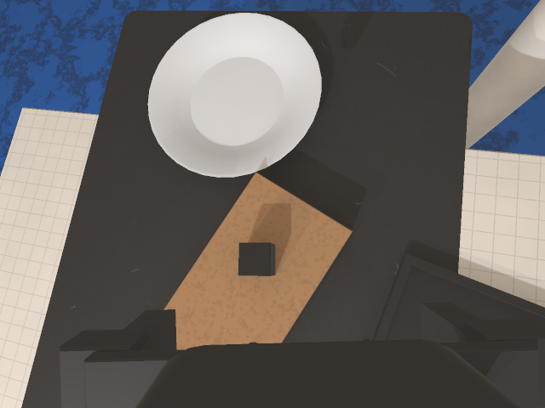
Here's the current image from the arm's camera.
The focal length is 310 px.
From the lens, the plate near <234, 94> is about 35.2 cm away.
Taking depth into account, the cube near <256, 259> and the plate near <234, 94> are 19.6 cm apart.
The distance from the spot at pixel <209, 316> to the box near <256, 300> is 4.6 cm.
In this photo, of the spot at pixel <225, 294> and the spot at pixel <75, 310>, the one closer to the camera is the spot at pixel <225, 294>.
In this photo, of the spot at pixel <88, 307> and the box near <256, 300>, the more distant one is the spot at pixel <88, 307>.
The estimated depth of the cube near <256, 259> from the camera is 25.7 cm.
